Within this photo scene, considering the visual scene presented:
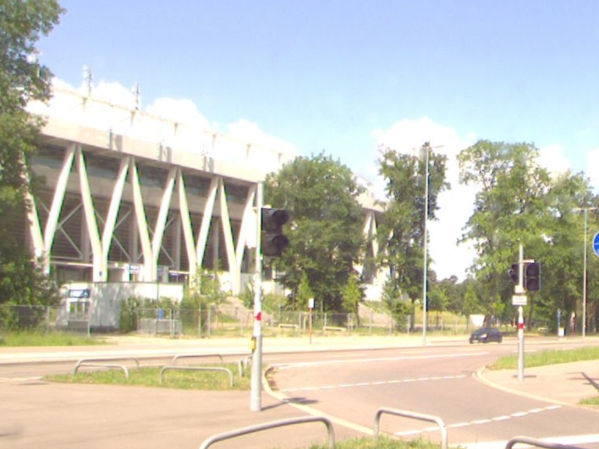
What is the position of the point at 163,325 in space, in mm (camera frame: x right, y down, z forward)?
(-9796, 7375, 63549)

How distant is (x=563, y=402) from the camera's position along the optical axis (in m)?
15.7

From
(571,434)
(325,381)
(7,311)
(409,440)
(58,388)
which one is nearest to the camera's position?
(409,440)

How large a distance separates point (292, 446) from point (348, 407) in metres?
4.74

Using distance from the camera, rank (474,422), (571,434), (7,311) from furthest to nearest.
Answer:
1. (7,311)
2. (474,422)
3. (571,434)

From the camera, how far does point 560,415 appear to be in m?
13.3

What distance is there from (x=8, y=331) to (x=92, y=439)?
40483mm

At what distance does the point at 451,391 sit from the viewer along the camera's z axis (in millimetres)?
18262

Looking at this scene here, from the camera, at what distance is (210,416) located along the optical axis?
12.3 meters

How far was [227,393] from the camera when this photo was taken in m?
16.2

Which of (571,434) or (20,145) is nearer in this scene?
(571,434)

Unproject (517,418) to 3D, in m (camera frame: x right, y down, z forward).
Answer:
(3.49, 2.99, 12.77)

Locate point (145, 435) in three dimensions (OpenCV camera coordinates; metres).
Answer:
(-1.85, 2.50, 10.42)

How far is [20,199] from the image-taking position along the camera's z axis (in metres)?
49.4

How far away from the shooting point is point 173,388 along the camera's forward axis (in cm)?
1764

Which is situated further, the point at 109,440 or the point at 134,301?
the point at 134,301

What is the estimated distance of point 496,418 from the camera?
1272 cm

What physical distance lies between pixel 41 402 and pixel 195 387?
431 centimetres

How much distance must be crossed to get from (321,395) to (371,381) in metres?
4.49

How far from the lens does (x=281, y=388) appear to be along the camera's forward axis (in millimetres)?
18115

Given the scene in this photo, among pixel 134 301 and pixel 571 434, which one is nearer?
pixel 571 434

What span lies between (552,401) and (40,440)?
993 cm

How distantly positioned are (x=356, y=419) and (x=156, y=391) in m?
5.98
